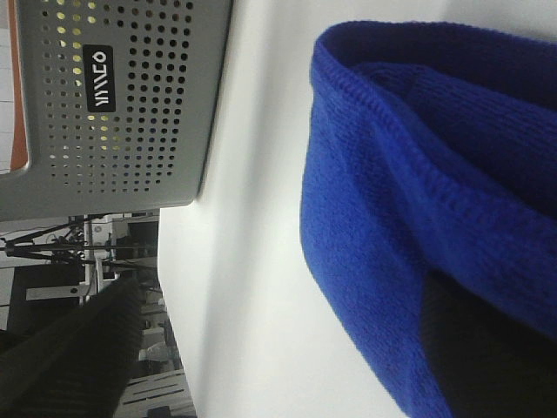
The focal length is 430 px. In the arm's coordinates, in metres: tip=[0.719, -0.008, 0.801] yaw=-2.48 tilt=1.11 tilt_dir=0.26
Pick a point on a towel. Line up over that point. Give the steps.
Towel: pixel (430, 176)
Going straight down, the gripper lands at: (430, 285)
Gap right in the picture ≈ 0.034 m
Gap up in the picture ≈ 0.036 m
Picture right, in the arm's axes = (cos(yaw), sin(yaw)) = (cos(-2.48), sin(-2.48)) = (-0.789, -0.614)
Picture up, in the arm's axes = (-sin(yaw), cos(yaw)) = (0.614, -0.789)
Move = gap right × picture right + gap up × picture up = 0.034 × (-0.789, -0.614) + 0.036 × (0.614, -0.789) = (-0.005, -0.049) m
New position = tip + move = (0.719, -0.008) + (-0.005, -0.049) = (0.714, -0.057) m
Distance to move = √((-0.005)² + (-0.049)²) = 0.049 m
Lined up before the move (within 0.02 m)? 0.049 ≥ 0.02, so no
